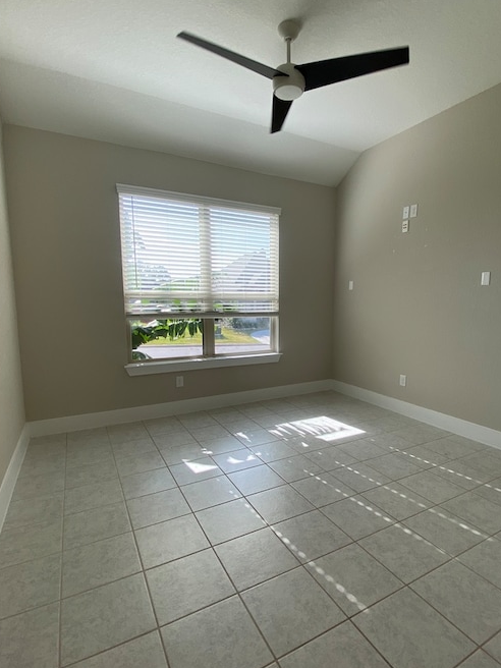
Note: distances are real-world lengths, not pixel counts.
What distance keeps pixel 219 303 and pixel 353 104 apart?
2315 mm

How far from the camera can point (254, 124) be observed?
360 centimetres

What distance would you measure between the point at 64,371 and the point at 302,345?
2692 millimetres

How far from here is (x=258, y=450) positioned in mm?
2965

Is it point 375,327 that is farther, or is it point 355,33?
point 375,327

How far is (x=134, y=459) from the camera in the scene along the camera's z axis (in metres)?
2.87

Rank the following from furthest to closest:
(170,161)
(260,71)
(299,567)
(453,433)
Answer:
(170,161), (453,433), (260,71), (299,567)

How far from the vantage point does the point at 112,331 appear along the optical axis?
12.0 feet

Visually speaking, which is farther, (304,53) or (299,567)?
(304,53)

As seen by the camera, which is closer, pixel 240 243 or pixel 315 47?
pixel 315 47

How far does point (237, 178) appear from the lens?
4.10 metres

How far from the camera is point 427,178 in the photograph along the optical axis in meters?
3.40

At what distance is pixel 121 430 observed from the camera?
11.6ft

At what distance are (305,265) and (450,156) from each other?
1.92m

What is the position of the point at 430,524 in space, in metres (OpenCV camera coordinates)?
(1.01, 1.07, 1.89)

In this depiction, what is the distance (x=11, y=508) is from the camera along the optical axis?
2.24 m

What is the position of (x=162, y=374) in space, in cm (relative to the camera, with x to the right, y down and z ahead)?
(-92, 43, 387)

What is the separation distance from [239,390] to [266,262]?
158 cm

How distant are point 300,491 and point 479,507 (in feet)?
3.57

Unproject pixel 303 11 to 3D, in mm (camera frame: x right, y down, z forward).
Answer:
(332, -1934, 2208)

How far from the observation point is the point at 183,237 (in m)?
3.88

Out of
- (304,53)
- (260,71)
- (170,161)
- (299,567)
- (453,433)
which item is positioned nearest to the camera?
(299,567)

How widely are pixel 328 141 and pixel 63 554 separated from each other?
424cm
